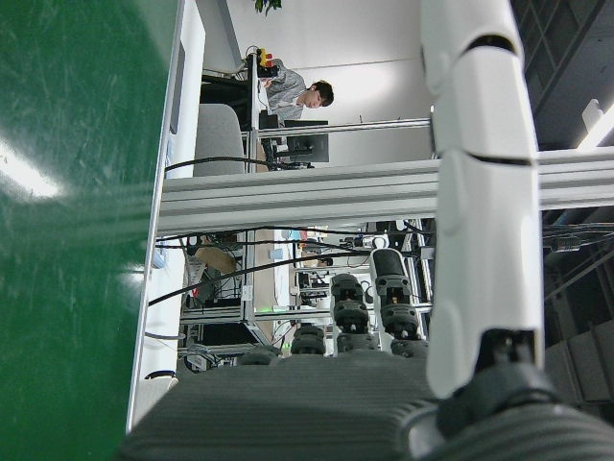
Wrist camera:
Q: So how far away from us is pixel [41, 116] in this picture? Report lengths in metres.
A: ~0.200 m
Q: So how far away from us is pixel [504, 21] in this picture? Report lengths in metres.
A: ~0.073 m
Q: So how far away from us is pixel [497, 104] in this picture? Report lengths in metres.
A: ~0.068 m
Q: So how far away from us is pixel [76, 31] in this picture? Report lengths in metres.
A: ~0.233 m
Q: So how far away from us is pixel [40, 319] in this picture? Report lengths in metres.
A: ~0.193 m
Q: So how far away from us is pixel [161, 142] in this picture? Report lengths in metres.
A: ~0.367 m
